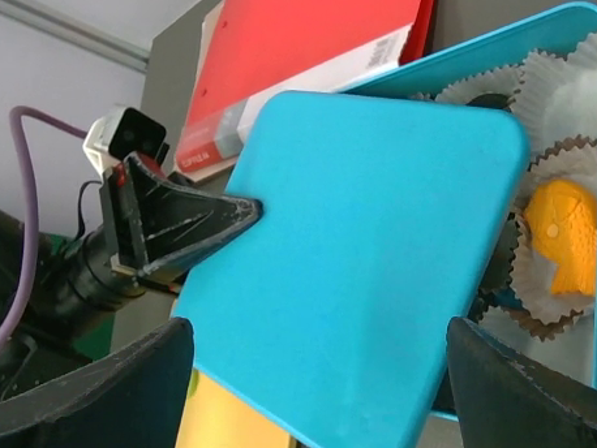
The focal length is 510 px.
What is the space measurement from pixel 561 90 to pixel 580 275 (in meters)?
0.089

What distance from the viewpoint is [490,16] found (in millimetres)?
318

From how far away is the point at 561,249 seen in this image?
0.751ft

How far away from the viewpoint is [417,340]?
0.224m

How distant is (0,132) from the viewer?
75.9 cm

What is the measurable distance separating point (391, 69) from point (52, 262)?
269mm

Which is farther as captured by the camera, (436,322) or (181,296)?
(181,296)

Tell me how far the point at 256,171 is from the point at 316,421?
162 mm

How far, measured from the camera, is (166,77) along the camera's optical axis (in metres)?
0.752

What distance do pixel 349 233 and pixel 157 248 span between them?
13.3 cm

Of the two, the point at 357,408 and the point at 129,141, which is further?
the point at 129,141

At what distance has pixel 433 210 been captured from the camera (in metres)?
0.245

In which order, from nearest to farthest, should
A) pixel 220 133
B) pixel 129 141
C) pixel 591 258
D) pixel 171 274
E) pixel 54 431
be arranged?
pixel 54 431
pixel 591 258
pixel 171 274
pixel 129 141
pixel 220 133

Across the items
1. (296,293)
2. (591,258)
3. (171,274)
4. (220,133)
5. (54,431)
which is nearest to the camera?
(54,431)

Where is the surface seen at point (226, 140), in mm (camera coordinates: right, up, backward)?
(-68, 79, -498)

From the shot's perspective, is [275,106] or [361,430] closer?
[361,430]

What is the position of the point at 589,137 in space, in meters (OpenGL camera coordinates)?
(0.131, 0.039, -0.223)

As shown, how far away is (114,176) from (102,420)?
11.97 inches

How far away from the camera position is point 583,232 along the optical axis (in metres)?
0.220

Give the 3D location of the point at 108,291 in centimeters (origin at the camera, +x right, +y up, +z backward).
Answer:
(-13.3, -4.8, -36.6)

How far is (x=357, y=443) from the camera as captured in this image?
0.221 meters

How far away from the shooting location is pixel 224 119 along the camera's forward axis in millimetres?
513

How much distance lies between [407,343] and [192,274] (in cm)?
16.0
